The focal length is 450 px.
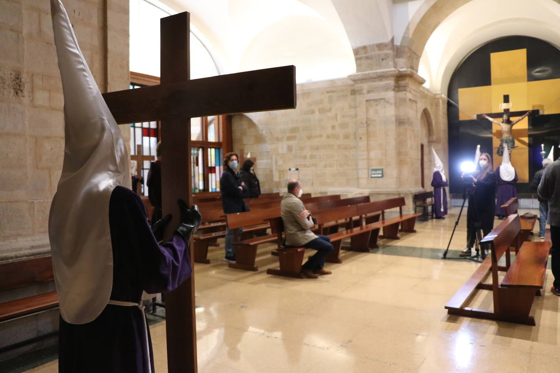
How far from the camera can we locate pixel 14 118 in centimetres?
349

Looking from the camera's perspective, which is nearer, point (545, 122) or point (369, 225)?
point (369, 225)

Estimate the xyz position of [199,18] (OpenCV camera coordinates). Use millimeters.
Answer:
(-2256, -4711, 12477)

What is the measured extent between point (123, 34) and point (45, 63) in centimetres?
90

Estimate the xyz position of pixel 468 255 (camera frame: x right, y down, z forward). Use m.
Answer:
(2.88, 1.05, 6.82)

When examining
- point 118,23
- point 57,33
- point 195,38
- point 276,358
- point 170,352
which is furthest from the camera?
point 195,38

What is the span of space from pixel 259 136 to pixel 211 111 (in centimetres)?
1249

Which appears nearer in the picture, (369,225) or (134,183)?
(369,225)

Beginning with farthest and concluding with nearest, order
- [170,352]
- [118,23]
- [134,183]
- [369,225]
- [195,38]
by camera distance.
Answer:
[195,38]
[134,183]
[369,225]
[118,23]
[170,352]

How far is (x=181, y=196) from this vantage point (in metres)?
1.83

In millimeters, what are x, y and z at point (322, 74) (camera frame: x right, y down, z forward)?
(1278, -3357, 13359)

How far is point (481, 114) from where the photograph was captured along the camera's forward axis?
15.3 metres

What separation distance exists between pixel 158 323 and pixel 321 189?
941 centimetres

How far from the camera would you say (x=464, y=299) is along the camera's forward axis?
423 cm

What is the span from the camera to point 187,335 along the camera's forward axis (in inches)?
73.2

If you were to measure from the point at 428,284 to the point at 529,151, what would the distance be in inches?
485

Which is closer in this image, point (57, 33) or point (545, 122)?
point (57, 33)

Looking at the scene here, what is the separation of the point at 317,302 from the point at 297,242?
3.98 feet

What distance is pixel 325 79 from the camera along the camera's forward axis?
42.4ft

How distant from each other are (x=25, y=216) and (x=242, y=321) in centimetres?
203

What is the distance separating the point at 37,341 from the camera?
3535 millimetres

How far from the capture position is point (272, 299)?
475 centimetres

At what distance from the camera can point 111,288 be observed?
1.54 m
